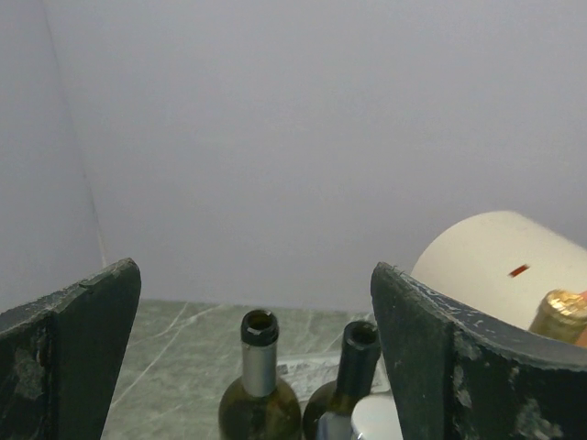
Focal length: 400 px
sensor-to-point at [561, 27] distance (centimetres) = 51.1
lens-to-point at [43, 66] distance (centimetres) = 50.5
the point at [43, 66] to the point at [204, 60] dist (centimetres) = 21.3
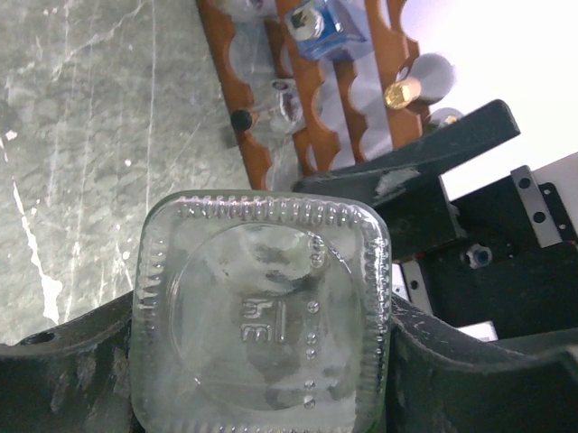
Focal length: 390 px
sensor-to-point at [534, 405] distance (centimetres) = 4.0
lens-to-point at [143, 28] distance (centimetres) = 44.2
the point at [41, 50] to the point at [550, 48] dist (centimetres) = 77.0
